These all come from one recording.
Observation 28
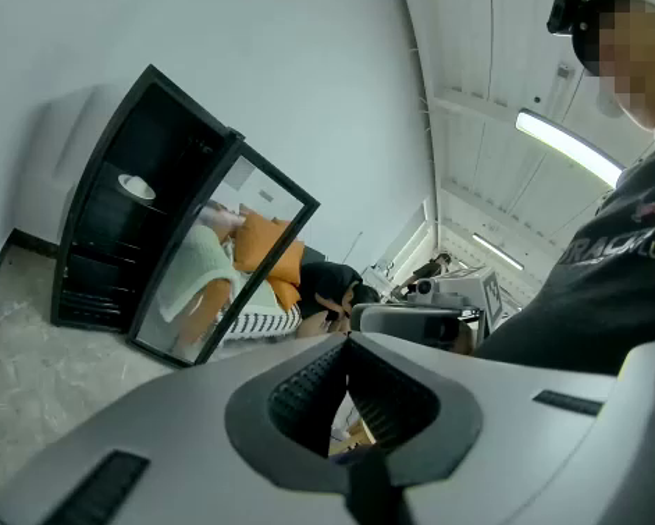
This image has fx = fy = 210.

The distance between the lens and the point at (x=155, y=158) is 67.3 cm.
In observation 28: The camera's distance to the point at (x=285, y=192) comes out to 73.9 cm.
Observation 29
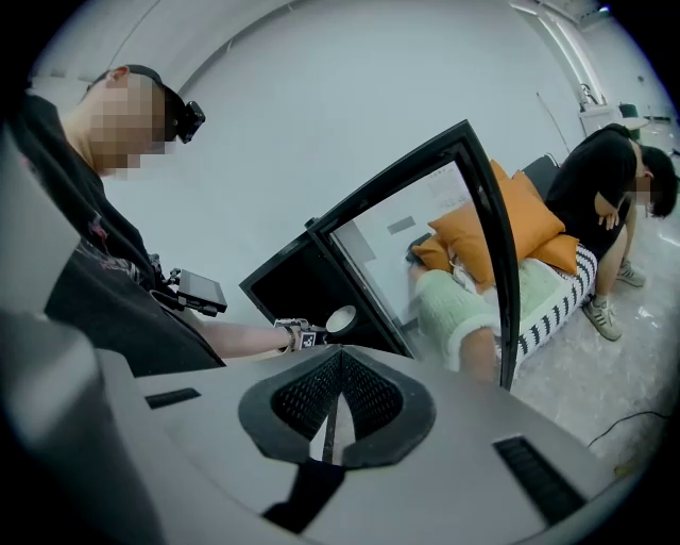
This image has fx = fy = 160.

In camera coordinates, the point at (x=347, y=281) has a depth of 42.1 cm.
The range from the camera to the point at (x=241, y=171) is 71.4 cm.
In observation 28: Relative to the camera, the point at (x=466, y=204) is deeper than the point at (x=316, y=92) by 198.3 cm.
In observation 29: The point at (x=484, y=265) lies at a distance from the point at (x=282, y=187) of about 94.7 cm.
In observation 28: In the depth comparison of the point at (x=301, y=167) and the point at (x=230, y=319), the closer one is the point at (x=230, y=319).
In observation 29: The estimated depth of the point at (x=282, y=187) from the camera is 74.7 cm.
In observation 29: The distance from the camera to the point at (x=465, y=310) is 42.2 cm.
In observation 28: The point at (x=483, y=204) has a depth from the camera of 295.4 cm.
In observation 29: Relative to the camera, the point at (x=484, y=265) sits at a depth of 45.6 cm.
